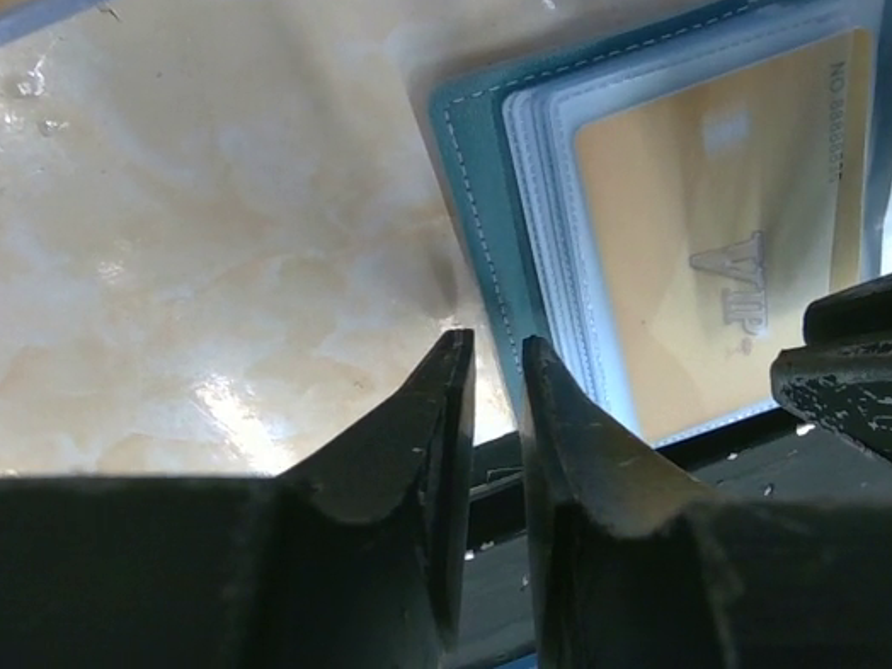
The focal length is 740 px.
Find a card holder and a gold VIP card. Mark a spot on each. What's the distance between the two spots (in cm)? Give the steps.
Card holder: pixel (513, 111), depth ~ 12.2 cm
Gold VIP card: pixel (722, 171), depth ~ 13.3 cm
Gap in the image plane ~ 3.9 cm
Depth gap = 13.3 - 12.2 = 1.1 cm
Total distance = sqrt(gap in the image plane**2 + depth gap**2) = sqrt(3.9**2 + 1.1**2) = 4.1 cm
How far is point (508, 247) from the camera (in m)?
0.142
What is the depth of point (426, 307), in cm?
15.3
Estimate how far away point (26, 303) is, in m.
0.132
